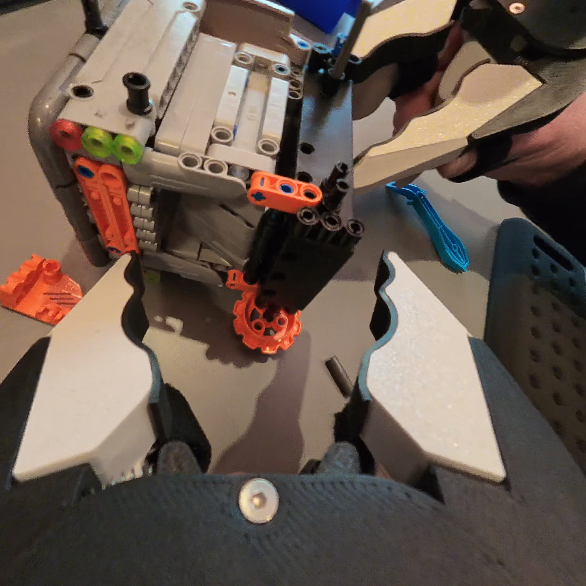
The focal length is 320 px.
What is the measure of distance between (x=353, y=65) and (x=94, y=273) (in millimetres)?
162

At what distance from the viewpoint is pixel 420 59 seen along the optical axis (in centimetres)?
17.9

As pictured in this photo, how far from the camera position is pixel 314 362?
19.9 cm

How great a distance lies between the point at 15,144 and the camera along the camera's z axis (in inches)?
6.25

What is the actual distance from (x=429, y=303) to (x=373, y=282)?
0.468ft

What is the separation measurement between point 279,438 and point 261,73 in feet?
0.571

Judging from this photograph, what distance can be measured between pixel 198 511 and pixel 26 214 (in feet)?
0.585

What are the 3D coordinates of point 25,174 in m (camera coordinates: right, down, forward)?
(-0.146, -0.065, 0.156)

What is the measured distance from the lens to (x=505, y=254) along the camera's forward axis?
1.030 feet

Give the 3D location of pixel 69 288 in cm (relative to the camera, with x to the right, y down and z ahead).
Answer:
(-11.1, -0.3, 14.7)

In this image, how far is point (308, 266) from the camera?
0.118m

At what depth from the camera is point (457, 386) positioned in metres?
0.077

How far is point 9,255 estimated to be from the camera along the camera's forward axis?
142 mm

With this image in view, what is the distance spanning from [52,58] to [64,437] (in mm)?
248

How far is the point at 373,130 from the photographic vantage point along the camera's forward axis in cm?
31.4

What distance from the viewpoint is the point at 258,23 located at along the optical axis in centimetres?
13.2

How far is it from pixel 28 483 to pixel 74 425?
0.43 inches

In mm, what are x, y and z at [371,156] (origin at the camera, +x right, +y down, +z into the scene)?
(36, -65, 152)
